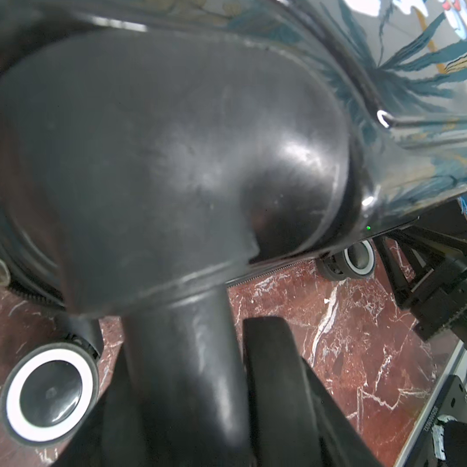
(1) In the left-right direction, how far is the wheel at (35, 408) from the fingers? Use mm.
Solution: left 105 millimeters
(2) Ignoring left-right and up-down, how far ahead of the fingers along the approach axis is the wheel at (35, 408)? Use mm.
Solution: 41 millimeters
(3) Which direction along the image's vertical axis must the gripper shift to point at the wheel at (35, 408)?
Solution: down
